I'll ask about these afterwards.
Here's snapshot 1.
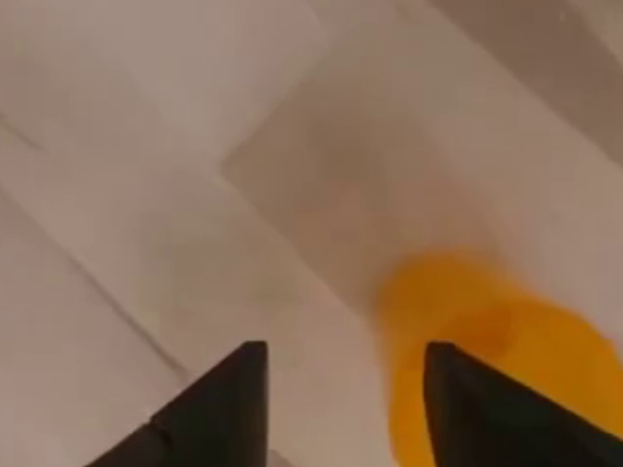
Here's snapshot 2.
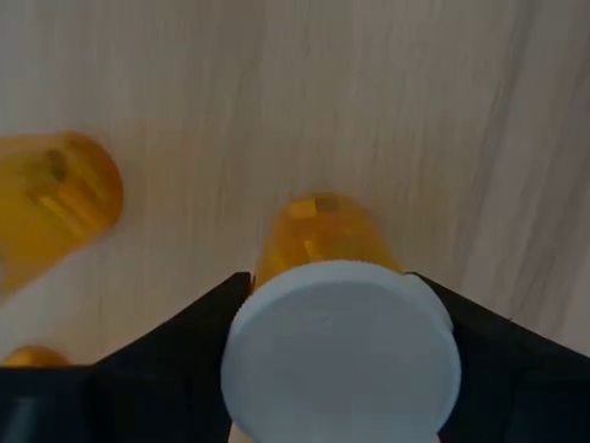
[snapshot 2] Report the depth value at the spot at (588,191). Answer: Seen from the camera, the spot at (588,191) lies at a depth of 159 millimetres.
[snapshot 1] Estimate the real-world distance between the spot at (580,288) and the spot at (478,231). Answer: As the crow flies, the spot at (580,288) to the spot at (478,231) is 32 millimetres.
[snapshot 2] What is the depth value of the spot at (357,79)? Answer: The spot at (357,79) appears at a camera distance of 117 millimetres.
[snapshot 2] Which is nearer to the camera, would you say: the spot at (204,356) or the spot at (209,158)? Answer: Looking at the spot at (204,356) and the spot at (209,158), what sits nearer the lens is the spot at (204,356).
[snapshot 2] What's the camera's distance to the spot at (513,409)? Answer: The spot at (513,409) sits 61 millimetres from the camera.
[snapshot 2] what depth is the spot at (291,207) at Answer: The spot at (291,207) has a depth from the camera of 127 millimetres.
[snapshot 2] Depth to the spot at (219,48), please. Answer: The spot at (219,48) appears at a camera distance of 118 millimetres.
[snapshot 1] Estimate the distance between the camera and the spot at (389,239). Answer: The photo places the spot at (389,239) at a depth of 173 millimetres.
